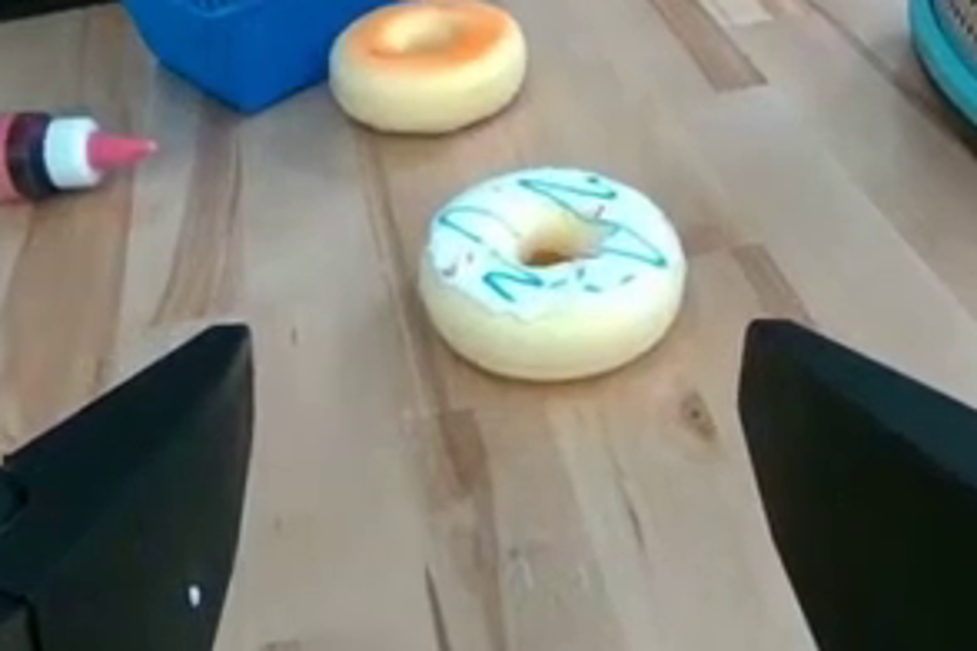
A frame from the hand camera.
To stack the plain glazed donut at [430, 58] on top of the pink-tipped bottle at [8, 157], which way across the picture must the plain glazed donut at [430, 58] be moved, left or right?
left
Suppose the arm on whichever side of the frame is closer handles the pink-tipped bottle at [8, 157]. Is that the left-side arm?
yes
